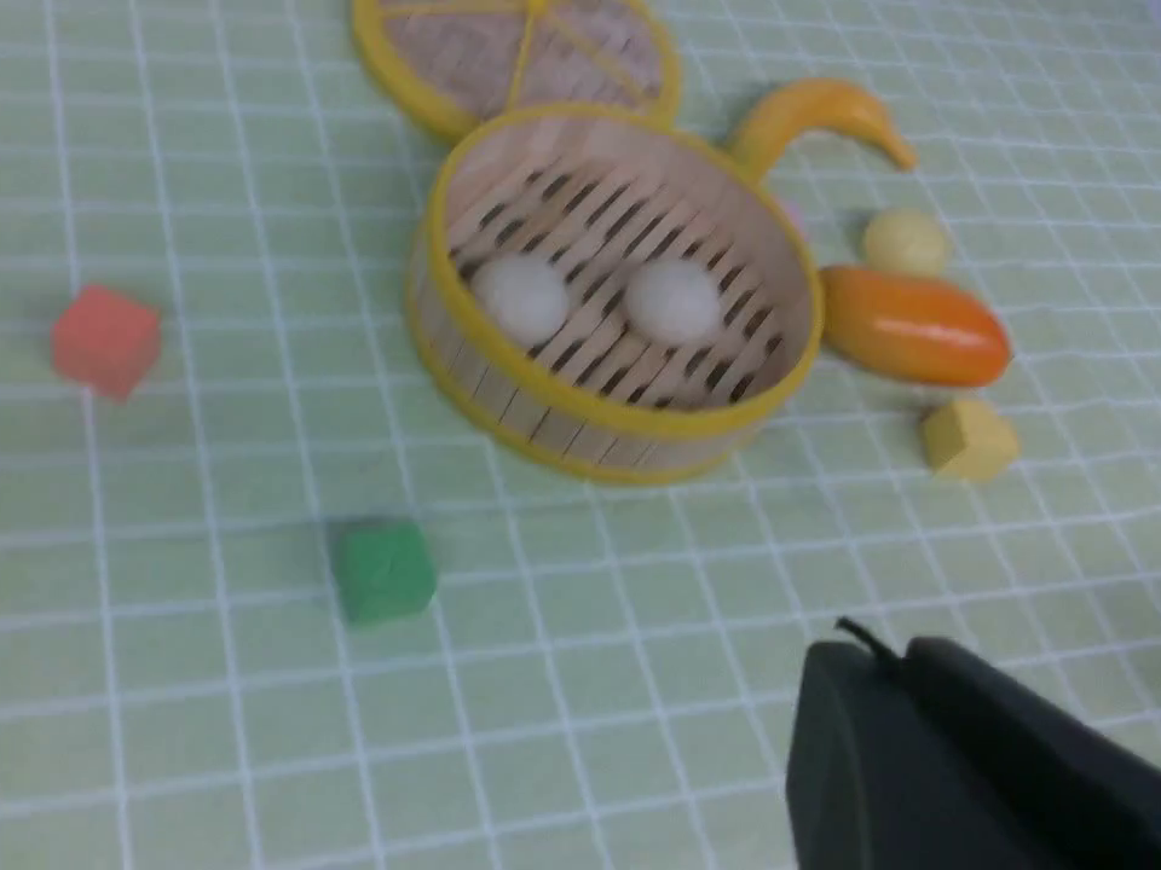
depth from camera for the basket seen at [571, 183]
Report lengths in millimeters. Around 652 millimeters
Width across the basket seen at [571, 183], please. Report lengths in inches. Around 8.3 inches
